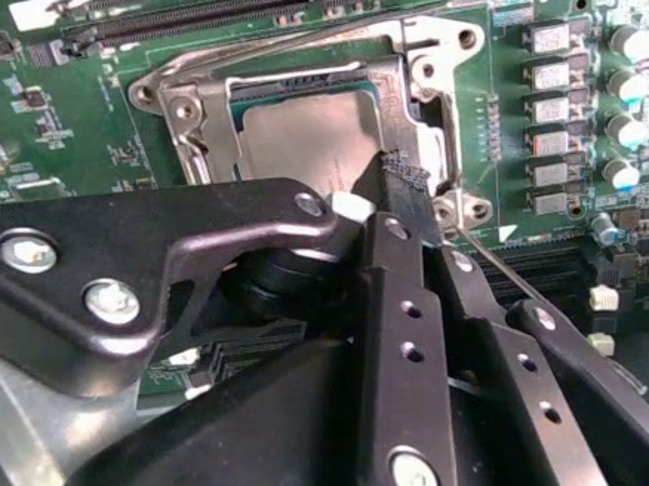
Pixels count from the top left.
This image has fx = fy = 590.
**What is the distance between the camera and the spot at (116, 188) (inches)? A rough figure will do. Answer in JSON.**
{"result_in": 7}

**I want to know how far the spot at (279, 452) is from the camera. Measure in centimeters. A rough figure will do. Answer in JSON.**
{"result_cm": 7}

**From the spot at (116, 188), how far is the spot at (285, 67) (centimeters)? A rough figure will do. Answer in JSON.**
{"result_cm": 7}

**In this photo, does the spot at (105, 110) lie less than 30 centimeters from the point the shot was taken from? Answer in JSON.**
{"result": true}

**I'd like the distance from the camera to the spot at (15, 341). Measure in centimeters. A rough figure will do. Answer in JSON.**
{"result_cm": 7}

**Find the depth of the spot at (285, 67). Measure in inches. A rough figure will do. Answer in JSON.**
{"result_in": 6}

